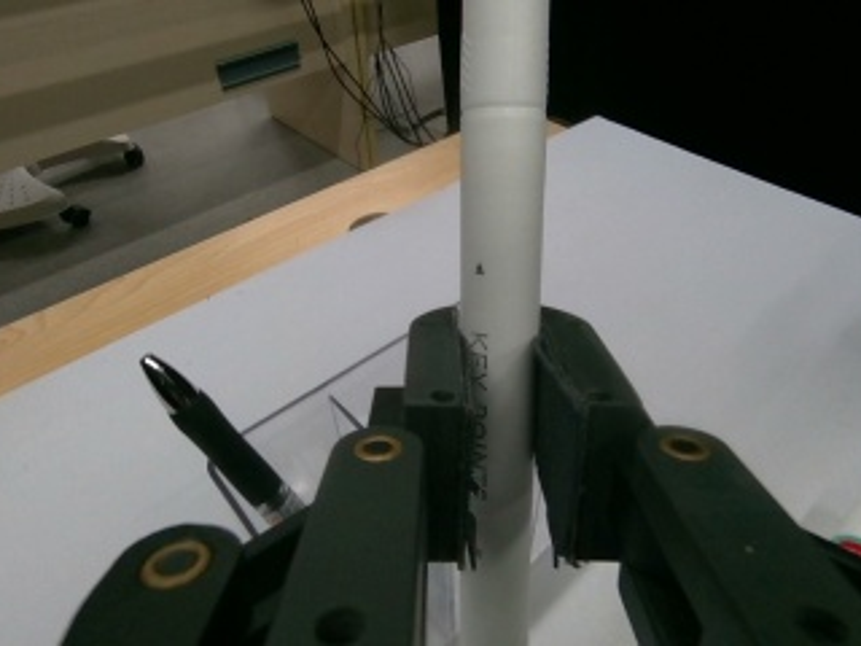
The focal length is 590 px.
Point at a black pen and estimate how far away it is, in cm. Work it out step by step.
Location: (216, 434)
Endpoints: (199, 451), (231, 421)
Size in the image = sqrt((231 - 199)^2 + (451 - 421)^2) = 44 px
True size ≈ 1.2 cm
Depth = focal length * true size / size in the image = 590 * 1.2 / 44 = 16.1 cm
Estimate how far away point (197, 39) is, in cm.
132.8
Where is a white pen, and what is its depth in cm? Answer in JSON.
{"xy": [501, 254], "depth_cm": 8.9}
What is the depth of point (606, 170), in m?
0.49
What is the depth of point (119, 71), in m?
1.25
